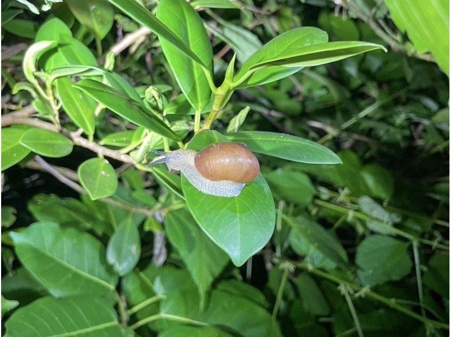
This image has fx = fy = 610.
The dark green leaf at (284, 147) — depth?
about 28.3 centimetres
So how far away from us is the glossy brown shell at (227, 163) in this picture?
about 26.3 centimetres
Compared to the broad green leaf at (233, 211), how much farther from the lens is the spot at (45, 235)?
about 14.2 centimetres
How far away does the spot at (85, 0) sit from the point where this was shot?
about 35.5 centimetres
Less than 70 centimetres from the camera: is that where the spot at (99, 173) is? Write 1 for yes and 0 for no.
1
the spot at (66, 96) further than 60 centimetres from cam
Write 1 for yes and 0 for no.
0
